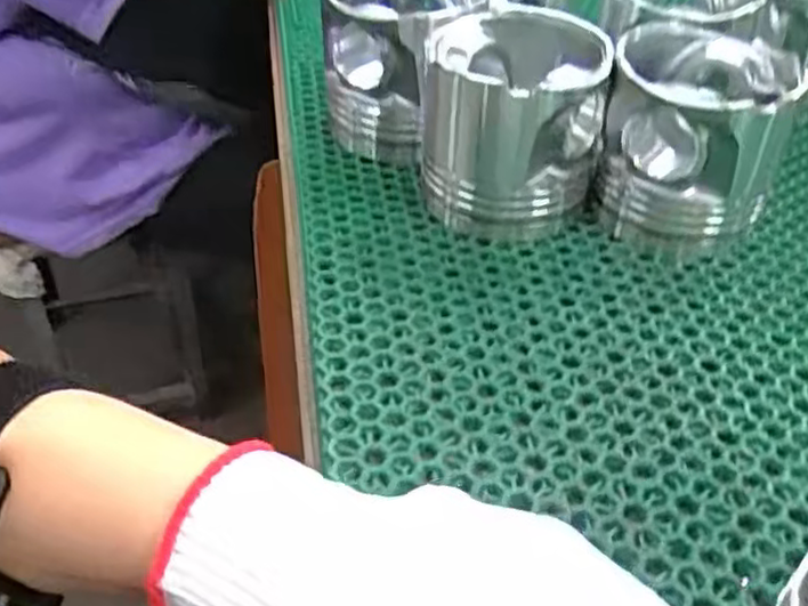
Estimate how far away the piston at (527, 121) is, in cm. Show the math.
Opposite edges: (515, 4), (515, 239)
Real span ≈ 12.7 cm
Span in the image = 239 − 4 = 235 px
Focal length ≈ 800 px
Depth = focal length × real span ÷ span in the image = 800 × 12.7 ÷ 235 = 43.2 cm
